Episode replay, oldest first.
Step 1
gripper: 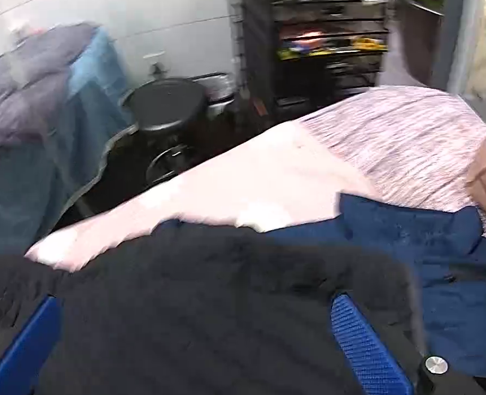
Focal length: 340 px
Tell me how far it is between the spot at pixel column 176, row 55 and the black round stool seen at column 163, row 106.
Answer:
34cm
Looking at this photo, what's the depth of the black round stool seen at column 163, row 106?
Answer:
111cm
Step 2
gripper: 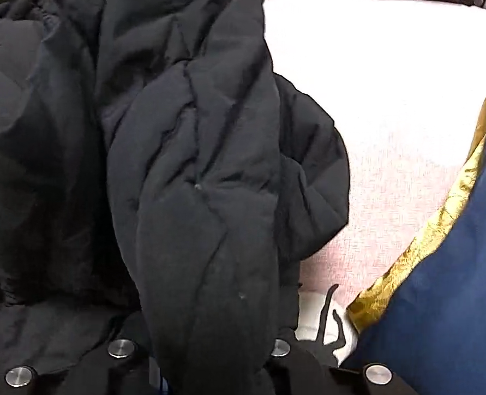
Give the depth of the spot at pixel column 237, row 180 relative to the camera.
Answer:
9cm
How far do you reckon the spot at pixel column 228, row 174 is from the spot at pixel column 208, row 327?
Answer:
4cm
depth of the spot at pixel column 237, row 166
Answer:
9cm
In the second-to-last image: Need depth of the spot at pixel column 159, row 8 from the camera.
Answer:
114cm
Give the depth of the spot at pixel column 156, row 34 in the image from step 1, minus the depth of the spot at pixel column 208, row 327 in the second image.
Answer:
114cm
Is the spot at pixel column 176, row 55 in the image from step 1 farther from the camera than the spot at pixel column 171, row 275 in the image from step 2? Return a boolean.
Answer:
true
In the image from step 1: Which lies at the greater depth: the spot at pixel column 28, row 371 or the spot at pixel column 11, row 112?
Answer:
the spot at pixel column 11, row 112
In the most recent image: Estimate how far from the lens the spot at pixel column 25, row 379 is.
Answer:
6cm
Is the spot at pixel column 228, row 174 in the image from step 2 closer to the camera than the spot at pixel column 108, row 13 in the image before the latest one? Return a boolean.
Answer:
true
